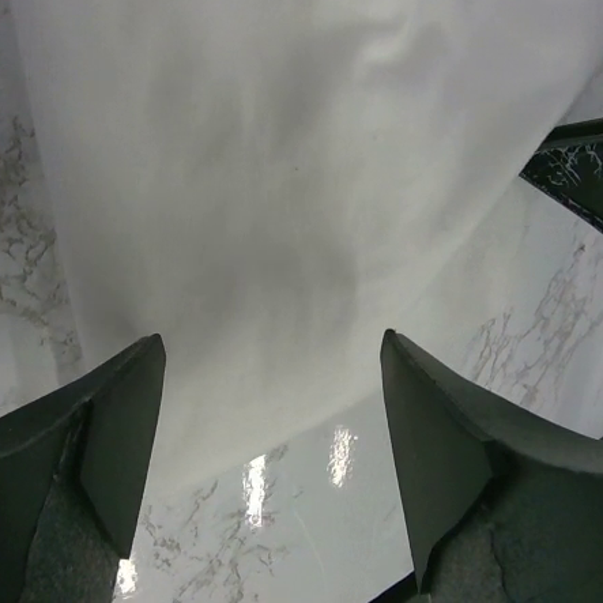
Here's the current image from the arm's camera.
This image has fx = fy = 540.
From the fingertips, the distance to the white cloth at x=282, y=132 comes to 7cm.
